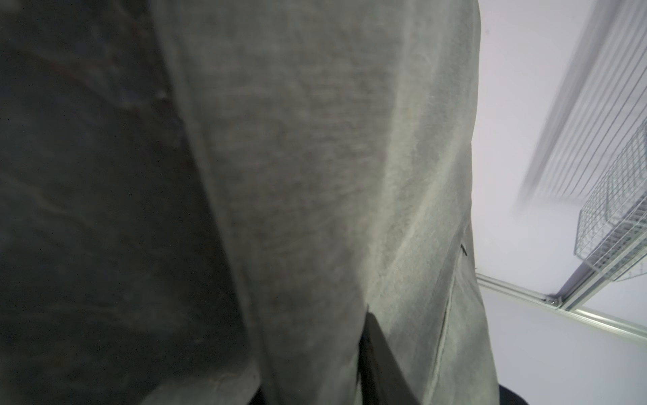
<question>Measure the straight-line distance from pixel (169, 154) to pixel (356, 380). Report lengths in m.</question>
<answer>0.092 m</answer>
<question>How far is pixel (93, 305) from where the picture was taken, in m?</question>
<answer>0.053 m</answer>
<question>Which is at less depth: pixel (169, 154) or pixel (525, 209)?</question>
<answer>pixel (169, 154)</answer>
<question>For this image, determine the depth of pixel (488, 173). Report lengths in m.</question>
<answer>0.577 m</answer>
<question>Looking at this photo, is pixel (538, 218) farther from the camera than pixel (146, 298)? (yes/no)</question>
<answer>yes</answer>
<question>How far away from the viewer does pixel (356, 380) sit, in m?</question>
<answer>0.081 m</answer>
